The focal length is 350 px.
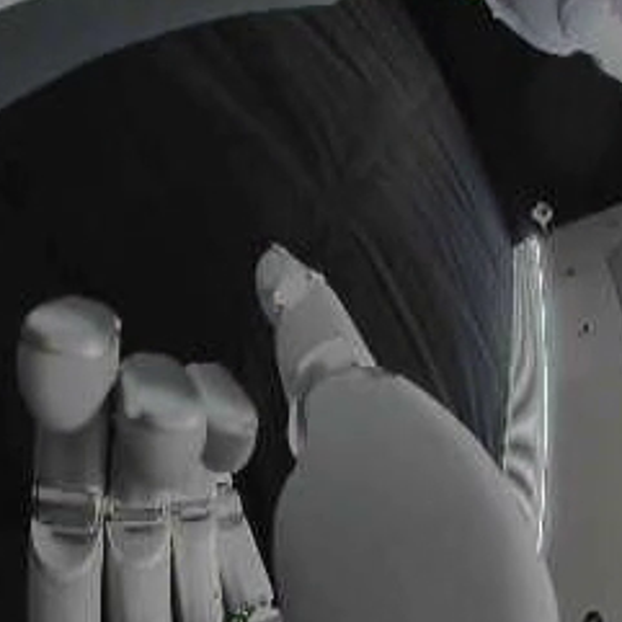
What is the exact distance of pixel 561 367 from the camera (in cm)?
180.3

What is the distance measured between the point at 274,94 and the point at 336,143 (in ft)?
0.84

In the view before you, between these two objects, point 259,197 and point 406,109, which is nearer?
point 259,197

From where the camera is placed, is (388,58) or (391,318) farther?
(388,58)

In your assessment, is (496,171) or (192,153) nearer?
(192,153)

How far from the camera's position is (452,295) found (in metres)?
1.53

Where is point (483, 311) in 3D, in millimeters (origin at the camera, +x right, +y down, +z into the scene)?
(946, -35, 1814)

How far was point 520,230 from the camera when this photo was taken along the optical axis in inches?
111.60

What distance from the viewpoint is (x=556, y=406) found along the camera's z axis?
5.452 ft

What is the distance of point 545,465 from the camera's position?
1.47 metres

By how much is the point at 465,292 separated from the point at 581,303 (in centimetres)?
109.7

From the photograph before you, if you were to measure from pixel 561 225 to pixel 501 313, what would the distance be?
123.9 cm

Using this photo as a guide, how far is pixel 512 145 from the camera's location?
253.3 centimetres

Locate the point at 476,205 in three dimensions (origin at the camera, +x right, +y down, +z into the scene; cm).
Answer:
(106.9, -58.9, 216.6)

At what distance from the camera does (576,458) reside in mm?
1397

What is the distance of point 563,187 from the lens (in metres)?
2.45

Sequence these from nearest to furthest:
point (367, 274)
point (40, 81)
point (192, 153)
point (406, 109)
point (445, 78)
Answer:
point (40, 81) → point (192, 153) → point (367, 274) → point (406, 109) → point (445, 78)

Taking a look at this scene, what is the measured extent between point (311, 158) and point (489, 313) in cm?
136.0

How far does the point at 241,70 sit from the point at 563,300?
7.561ft

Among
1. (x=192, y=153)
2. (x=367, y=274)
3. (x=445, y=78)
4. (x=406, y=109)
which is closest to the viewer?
(x=192, y=153)

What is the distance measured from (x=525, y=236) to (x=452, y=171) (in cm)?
136.1

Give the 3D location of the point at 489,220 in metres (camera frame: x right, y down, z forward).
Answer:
(1.250, -0.557, 2.331)

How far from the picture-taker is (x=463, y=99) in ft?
8.38
